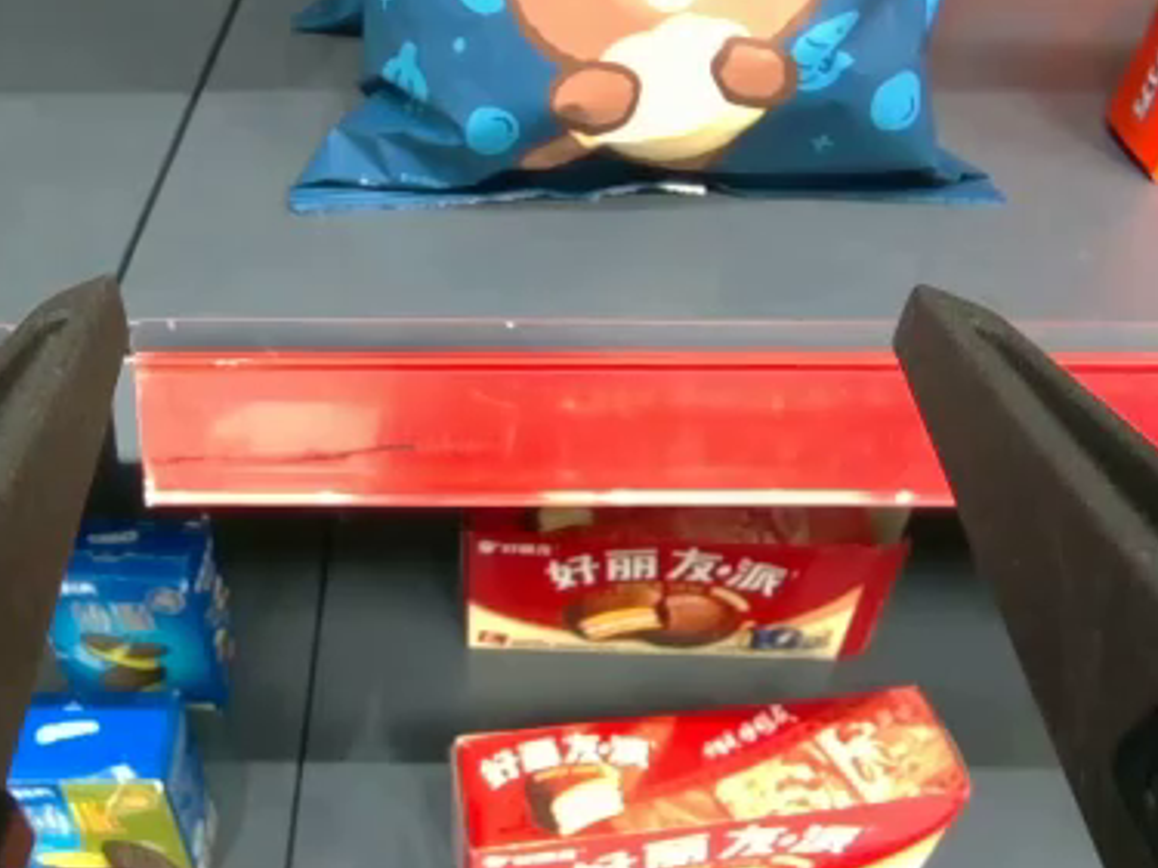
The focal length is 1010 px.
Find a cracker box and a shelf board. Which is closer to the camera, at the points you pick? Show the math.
Cracker box: at (810, 792), depth ≈ 47.1 cm
Shelf board: at (412, 690), depth ≈ 62.5 cm
Compare the depths: 47.1 < 62.5
Closer: cracker box
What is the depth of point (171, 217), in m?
0.30
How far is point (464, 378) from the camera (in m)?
0.26
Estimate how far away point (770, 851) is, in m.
0.47
